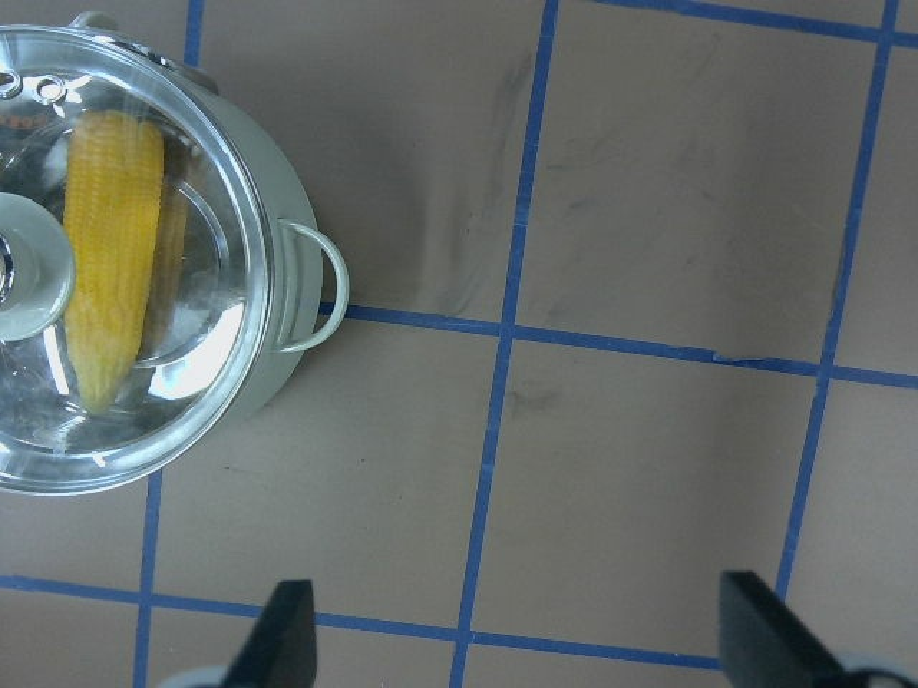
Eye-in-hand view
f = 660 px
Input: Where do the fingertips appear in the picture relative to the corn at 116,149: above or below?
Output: below
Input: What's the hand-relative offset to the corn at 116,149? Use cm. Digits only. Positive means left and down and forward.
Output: 20.7, -14.7, 22.6
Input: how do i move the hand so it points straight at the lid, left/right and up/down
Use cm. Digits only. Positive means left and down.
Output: 19.9, -8.7
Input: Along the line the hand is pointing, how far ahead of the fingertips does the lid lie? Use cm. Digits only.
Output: 22.7
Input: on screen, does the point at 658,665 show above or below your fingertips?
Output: below
